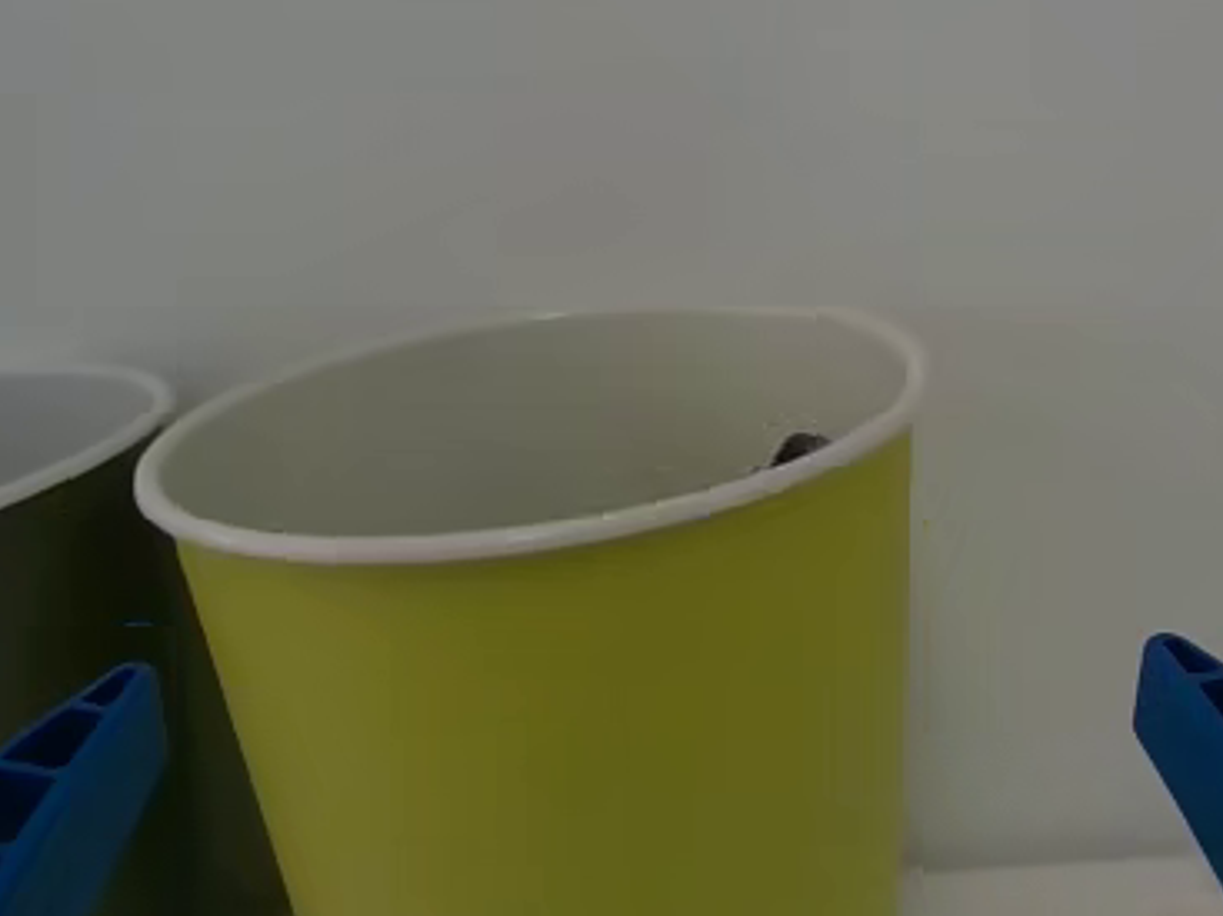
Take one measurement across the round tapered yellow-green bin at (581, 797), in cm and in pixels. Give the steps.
Actual size ≈ 15.7 cm
Edge pixels: (268, 824), (898, 824)
Size in pixels = 898 − 268 = 630 px
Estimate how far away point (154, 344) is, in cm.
45.8
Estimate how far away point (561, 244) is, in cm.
44.4
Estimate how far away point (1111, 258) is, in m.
0.439
